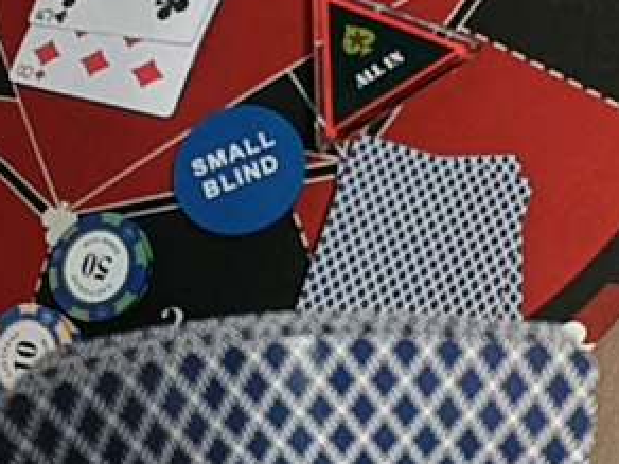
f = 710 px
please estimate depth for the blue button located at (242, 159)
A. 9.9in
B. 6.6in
A
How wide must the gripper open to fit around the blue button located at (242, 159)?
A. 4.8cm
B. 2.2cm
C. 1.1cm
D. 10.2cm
A
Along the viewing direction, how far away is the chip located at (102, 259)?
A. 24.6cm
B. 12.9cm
A
